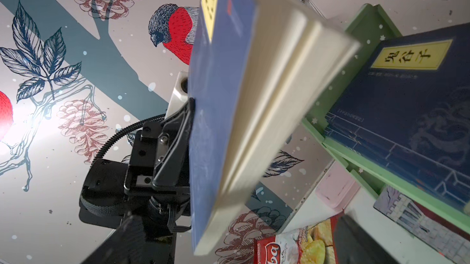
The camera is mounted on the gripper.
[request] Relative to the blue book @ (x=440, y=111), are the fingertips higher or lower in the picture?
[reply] lower
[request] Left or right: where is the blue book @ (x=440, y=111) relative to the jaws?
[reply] right
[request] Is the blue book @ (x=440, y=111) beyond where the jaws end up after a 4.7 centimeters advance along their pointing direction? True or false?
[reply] true
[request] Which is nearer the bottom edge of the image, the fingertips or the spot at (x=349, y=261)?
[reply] the spot at (x=349, y=261)
